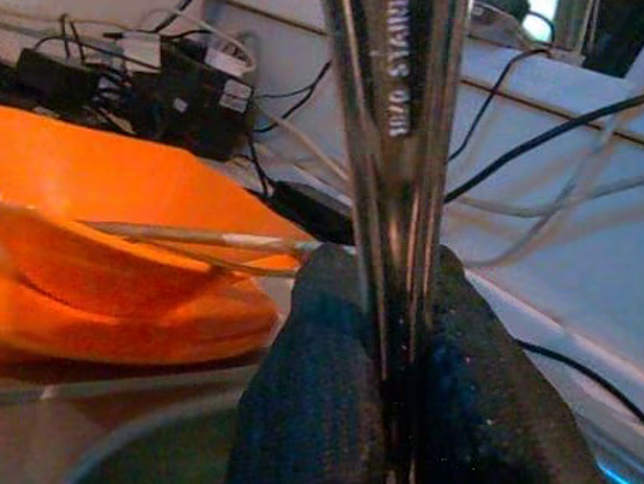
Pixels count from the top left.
camera to the spot at column 233, row 195 distance pls
(in inches) Digits only.
=> 14.6
From the camera's point of view, is the spot at column 574, row 168 more than 40 in away? Return a boolean.
=> false
distance camera the spot at column 69, row 82
(in inches) Digits only.
=> 21.5
Please tell me the depth of the spot at column 555, row 107 as seen from the camera. (in inches) Digits only.
=> 18.1
From the spot at column 123, row 319, how far is the spot at column 233, row 195? (in inches) Digits only.
=> 5.0
